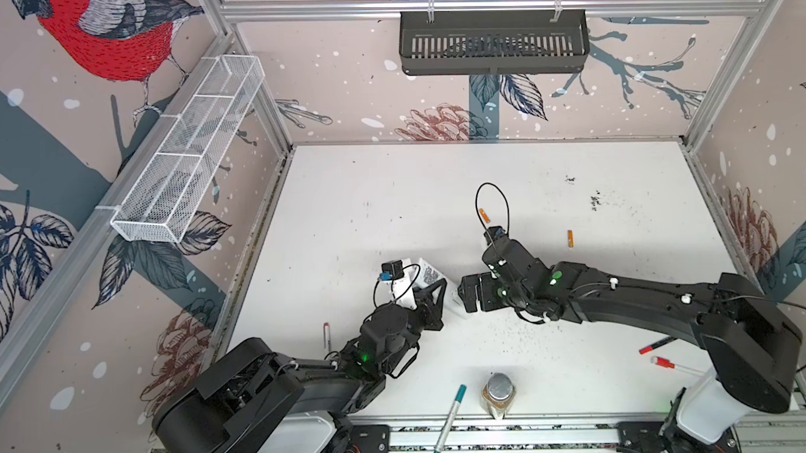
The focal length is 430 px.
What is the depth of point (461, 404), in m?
0.796
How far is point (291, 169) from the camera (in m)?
1.214
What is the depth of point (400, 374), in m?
0.728
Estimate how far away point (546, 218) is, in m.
1.089
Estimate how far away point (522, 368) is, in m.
0.842
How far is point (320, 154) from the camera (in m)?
1.257
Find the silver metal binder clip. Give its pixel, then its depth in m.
(499, 390), 0.707 m
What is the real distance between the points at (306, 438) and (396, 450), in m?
0.229
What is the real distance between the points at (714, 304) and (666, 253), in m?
0.563
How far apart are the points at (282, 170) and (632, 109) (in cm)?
103.4
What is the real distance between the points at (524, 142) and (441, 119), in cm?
25.6
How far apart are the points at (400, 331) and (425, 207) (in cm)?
47.6
